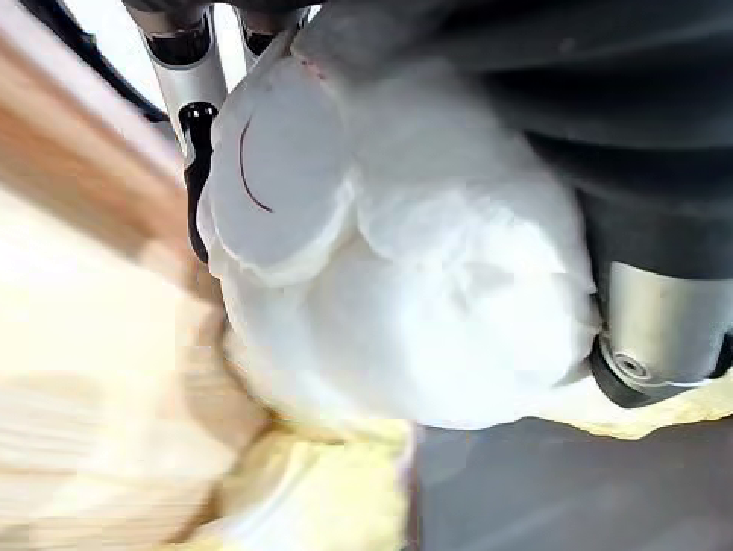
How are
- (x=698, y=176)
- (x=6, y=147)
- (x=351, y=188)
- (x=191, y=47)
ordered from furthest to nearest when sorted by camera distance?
(x=6, y=147), (x=191, y=47), (x=351, y=188), (x=698, y=176)

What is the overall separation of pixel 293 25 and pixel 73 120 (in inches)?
5.13

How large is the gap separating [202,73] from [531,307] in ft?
0.331

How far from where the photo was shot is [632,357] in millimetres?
84

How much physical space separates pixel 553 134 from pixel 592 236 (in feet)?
0.062

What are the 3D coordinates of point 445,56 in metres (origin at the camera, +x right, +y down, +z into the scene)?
(0.011, -0.031, 0.065)

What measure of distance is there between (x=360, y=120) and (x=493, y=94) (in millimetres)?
22

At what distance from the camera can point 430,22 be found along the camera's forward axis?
0.062 m

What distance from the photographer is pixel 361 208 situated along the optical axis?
78mm

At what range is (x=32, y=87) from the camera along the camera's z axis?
6.38 inches

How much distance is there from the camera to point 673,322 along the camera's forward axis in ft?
0.247

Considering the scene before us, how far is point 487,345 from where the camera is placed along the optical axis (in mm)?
82

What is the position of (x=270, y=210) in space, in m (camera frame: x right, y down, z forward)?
(-0.018, -0.013, 0.086)

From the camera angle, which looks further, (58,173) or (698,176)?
(58,173)

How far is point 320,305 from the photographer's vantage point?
87mm

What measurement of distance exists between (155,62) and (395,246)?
8.7 cm

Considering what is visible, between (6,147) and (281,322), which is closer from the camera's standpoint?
(281,322)

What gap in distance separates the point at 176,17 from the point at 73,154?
121 mm

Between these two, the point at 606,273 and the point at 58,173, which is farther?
the point at 58,173

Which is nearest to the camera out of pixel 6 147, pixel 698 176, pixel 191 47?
pixel 698 176

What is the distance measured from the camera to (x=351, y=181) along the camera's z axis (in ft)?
0.261

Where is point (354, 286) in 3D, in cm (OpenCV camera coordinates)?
(-0.2, 0.2, 8.2)

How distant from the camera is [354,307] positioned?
0.271 ft
